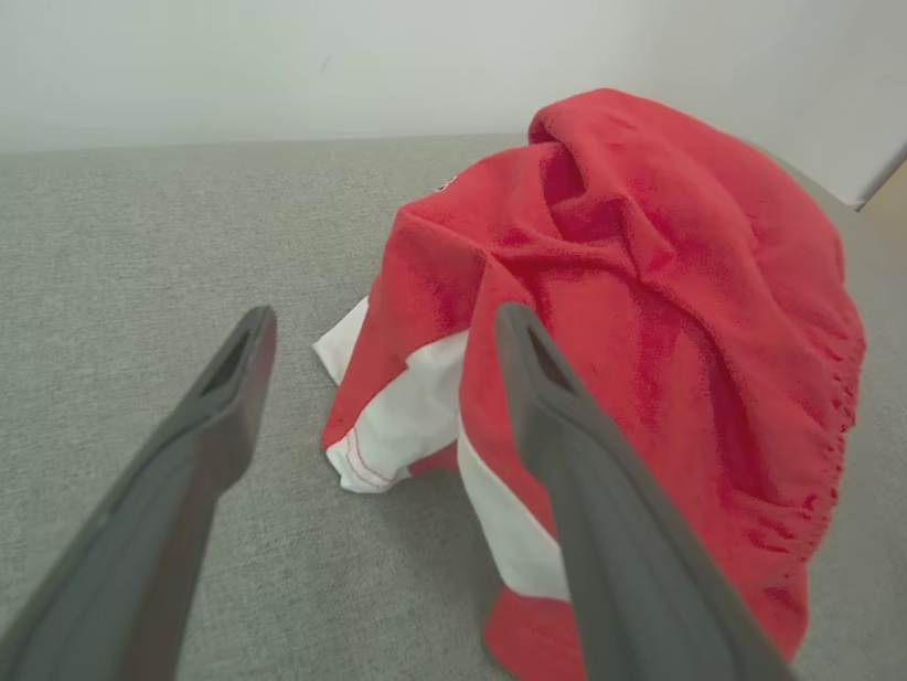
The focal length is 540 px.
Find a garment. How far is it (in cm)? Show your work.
Pixel: (631, 224)
Edge pixels: (335, 399), (858, 368)
Size in pixels = √((858 - 335)² + (399 - 368)²) = 524 px
Physical size ≈ 17.5 cm
Distance from the camera = focal length · physical size / size in pixels = 540 · 17.5 / 524 = 18.0 cm
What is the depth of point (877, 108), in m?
0.901
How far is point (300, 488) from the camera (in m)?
0.213
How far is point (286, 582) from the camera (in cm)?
19.1
